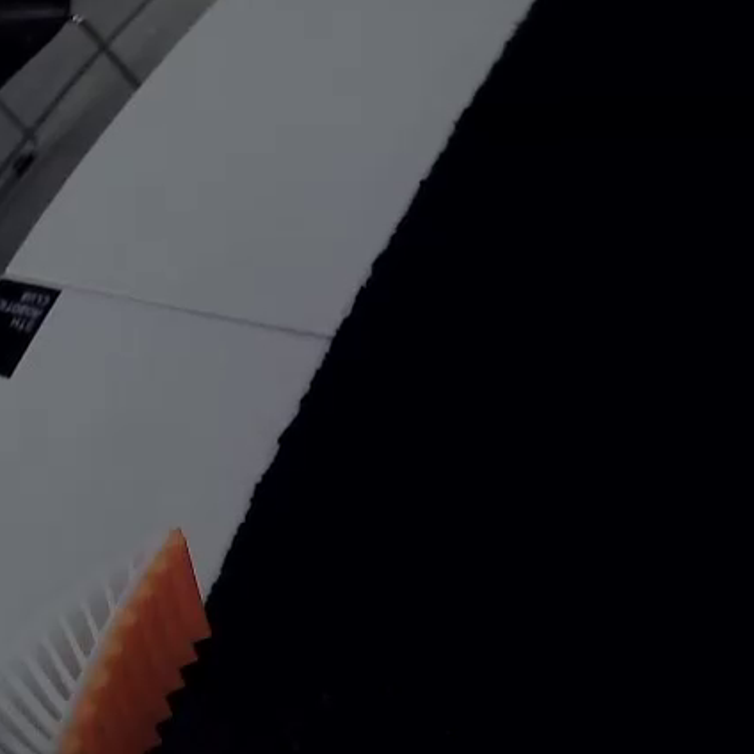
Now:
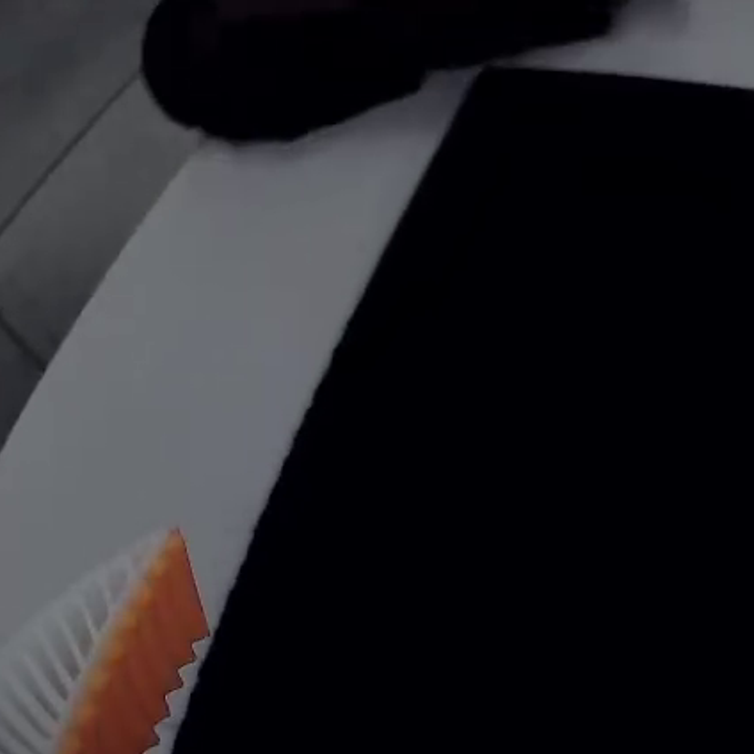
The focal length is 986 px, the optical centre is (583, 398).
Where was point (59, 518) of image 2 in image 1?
[199, 146]
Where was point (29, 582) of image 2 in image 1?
[150, 213]
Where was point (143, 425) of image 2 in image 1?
[314, 53]
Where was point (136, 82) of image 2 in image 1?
out of view
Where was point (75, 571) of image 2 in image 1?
[212, 195]
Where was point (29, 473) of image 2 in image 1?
[167, 109]
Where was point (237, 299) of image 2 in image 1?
out of view
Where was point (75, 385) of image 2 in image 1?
[234, 26]
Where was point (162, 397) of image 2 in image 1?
[339, 27]
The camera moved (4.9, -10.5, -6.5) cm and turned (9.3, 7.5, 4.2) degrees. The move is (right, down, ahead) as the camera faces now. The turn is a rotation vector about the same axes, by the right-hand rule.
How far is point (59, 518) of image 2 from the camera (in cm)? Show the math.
Same point in image 1: (199, 146)
Lens distortion: too large to triangulate
Depth by eye ≈ 47.7 cm
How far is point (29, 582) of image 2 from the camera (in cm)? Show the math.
Same point in image 1: (150, 213)
Lens distortion: too large to triangulate
Depth by eye ≈ 44.7 cm
